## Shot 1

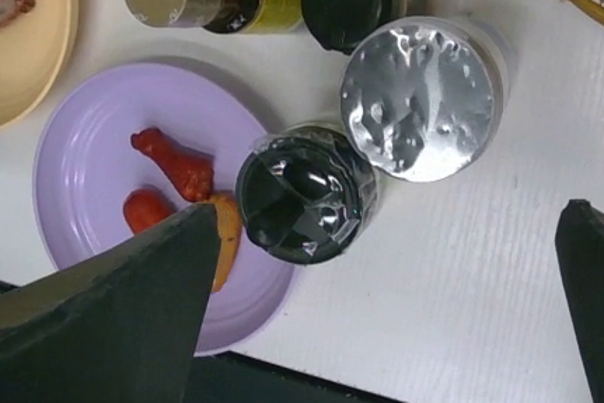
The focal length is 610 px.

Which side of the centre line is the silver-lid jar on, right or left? Right
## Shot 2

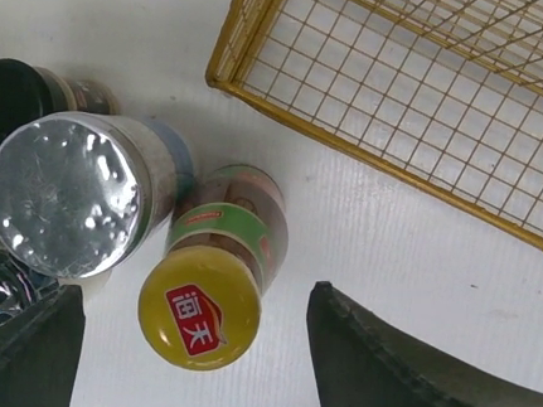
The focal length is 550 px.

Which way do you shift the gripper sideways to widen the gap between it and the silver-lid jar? Right
